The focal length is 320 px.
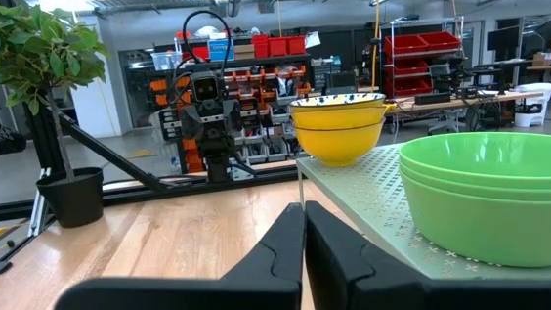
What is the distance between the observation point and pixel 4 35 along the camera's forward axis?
1.683 feet

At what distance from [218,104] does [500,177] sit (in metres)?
0.496

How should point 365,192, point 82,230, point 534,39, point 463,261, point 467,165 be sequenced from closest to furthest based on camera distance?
point 463,261 < point 467,165 < point 365,192 < point 82,230 < point 534,39

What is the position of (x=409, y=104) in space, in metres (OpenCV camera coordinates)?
(1.075, -0.406, 2.563)

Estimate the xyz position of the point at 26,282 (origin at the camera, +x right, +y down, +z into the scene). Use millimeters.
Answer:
(-365, 186, 450)

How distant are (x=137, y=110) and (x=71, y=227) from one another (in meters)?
4.822

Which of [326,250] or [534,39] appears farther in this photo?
[534,39]

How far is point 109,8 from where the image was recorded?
4775 mm

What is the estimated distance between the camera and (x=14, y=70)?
54.4 centimetres

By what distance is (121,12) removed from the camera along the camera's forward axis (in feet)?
15.860

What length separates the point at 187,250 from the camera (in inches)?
19.65

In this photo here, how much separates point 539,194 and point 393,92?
4392mm

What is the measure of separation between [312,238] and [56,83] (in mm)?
684

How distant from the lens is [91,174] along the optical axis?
68.1cm

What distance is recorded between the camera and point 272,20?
498.7 cm

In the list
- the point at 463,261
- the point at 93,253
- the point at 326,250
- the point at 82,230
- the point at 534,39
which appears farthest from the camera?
the point at 534,39

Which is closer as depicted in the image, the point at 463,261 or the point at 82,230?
the point at 463,261

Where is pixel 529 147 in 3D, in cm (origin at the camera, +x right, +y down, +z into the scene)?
(18.9, -0.6, 23.7)

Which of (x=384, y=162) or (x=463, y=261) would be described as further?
(x=384, y=162)

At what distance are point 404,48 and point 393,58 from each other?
189mm

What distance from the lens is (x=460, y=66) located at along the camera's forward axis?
397.0 centimetres

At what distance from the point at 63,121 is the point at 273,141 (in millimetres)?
1860

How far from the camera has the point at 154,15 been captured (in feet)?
15.936
